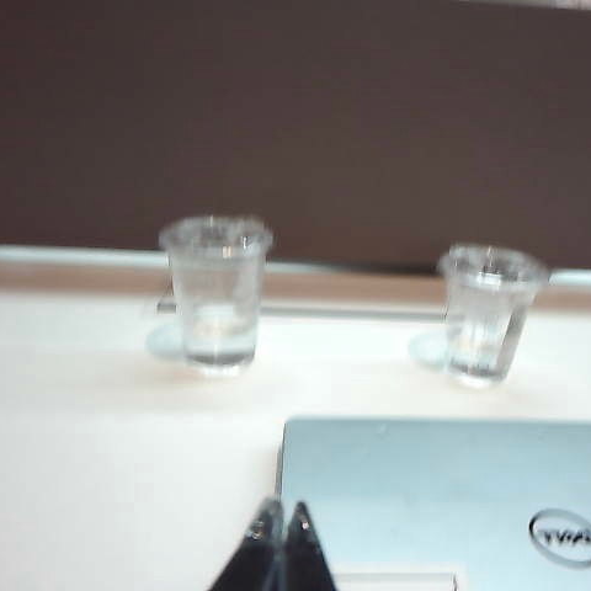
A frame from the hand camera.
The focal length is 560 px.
**Report fingertip-to-cup at [217, 253] range.**
approx. 37.3 centimeters

**Give the straight-line distance between the laptop and the tool tip.**
approx. 29.2 centimeters

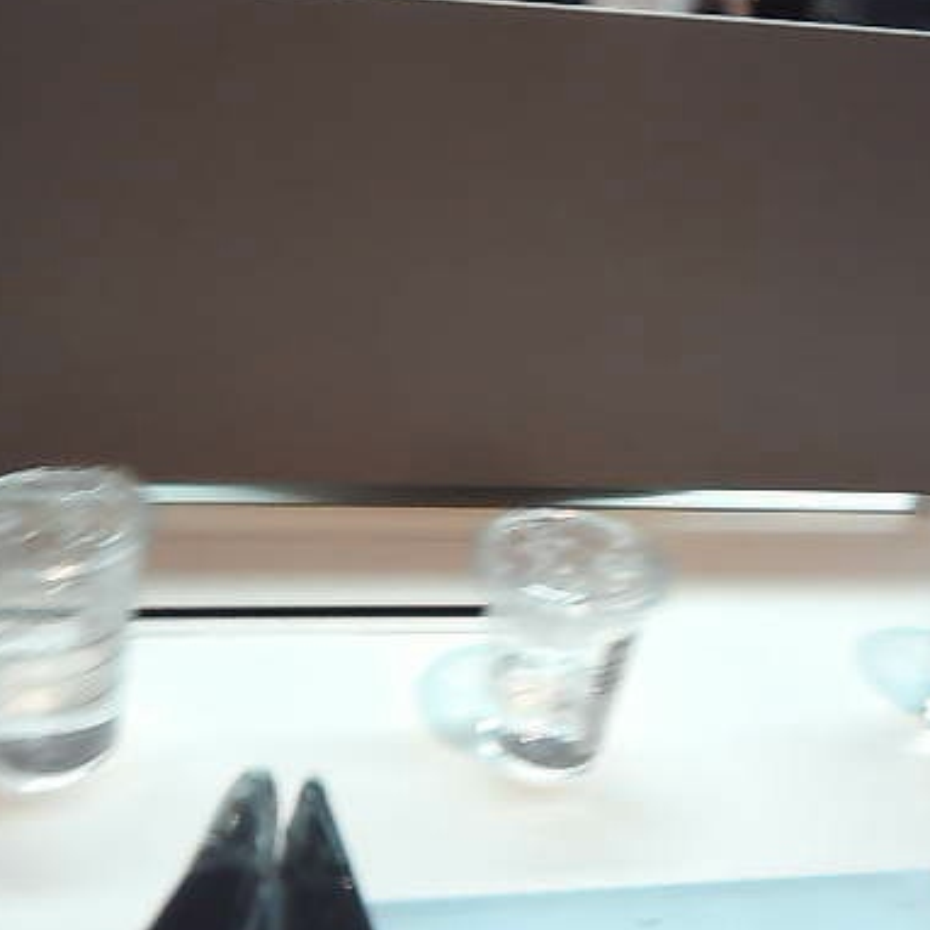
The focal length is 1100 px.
**Report fingertip-to-cup at [40, 549] range.**
approx. 40.7 centimeters

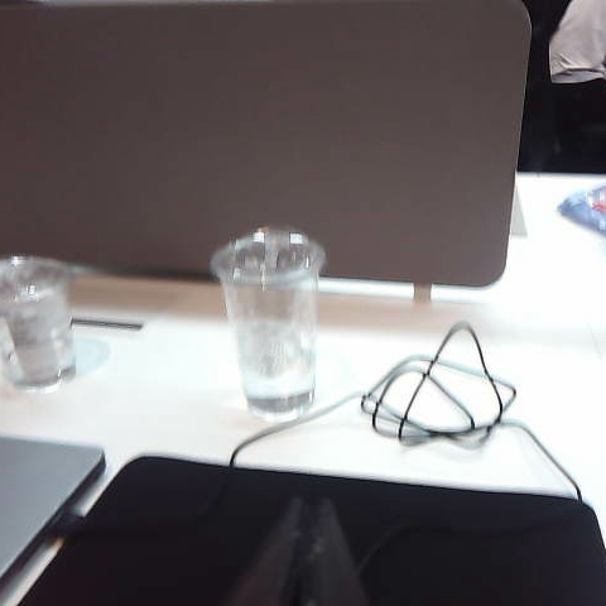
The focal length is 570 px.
**Report fingertip-to-cup at [265, 270] range.**
approx. 38.2 centimeters

